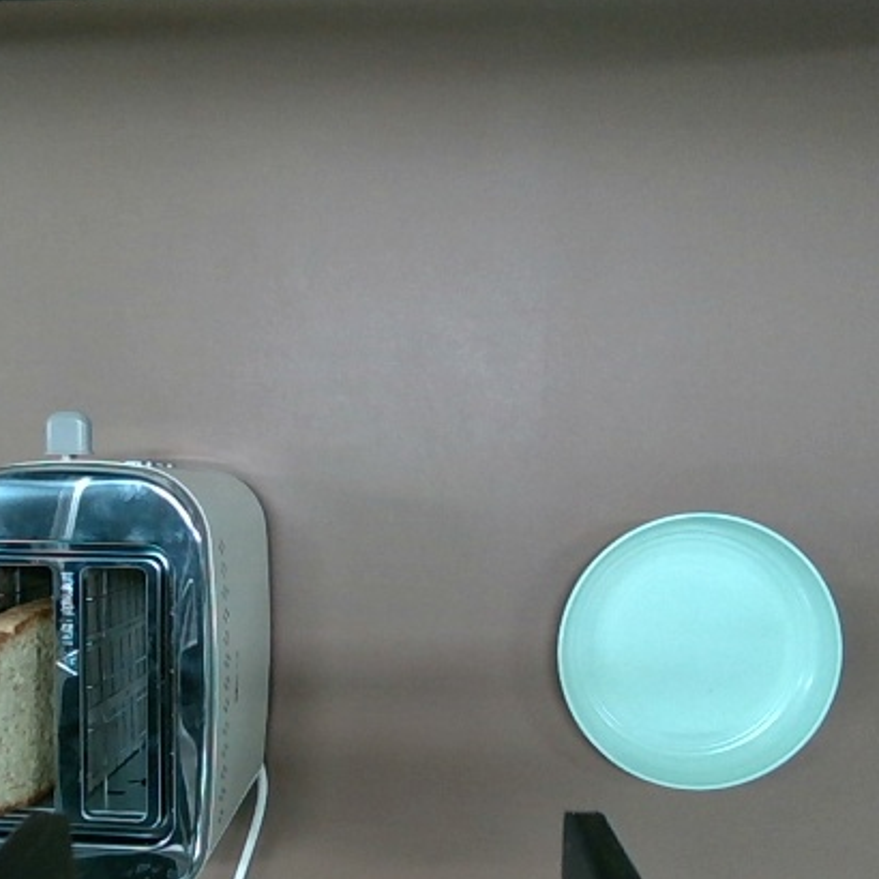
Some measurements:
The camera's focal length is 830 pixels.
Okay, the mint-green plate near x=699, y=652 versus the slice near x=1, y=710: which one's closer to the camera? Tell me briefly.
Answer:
the slice
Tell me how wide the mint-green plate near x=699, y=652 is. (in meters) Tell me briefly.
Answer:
About 0.200 m across.
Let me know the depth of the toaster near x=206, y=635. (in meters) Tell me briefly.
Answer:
It's roughly 0.450 m from the lens.
